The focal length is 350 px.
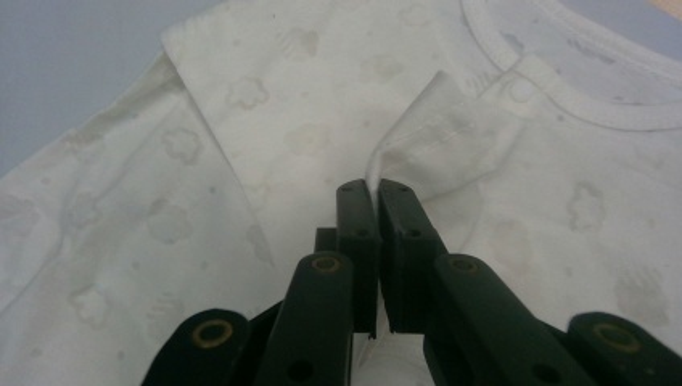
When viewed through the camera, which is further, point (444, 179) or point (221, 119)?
point (221, 119)

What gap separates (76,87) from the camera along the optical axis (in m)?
0.16

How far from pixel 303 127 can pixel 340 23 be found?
2.08 inches

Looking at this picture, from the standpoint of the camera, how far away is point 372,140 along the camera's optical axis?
137 millimetres

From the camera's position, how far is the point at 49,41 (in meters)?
0.17

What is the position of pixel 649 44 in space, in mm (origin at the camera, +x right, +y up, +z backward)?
(130, 63, -147)

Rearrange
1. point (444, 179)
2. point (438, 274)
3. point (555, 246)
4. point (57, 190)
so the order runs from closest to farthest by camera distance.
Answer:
point (438, 274) < point (444, 179) < point (555, 246) < point (57, 190)

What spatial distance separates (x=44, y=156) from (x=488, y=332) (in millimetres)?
181

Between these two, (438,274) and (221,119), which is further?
(221,119)

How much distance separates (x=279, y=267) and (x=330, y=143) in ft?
0.17

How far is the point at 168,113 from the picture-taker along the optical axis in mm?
151

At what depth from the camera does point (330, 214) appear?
0.421ft

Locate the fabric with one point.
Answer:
(419, 121)

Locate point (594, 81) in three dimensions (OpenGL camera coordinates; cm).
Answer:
(10.4, 4.6, -14.3)

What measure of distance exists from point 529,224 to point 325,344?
3.61 inches

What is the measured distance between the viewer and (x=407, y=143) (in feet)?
0.32

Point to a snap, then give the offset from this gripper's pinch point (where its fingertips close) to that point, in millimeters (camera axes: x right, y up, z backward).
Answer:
(521, 90), offset (64, 47, -27)

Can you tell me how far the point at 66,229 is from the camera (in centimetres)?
13.8

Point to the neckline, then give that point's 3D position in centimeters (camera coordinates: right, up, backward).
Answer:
[562,89], at (8.9, 4.2, -14.0)

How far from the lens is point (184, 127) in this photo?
0.15m
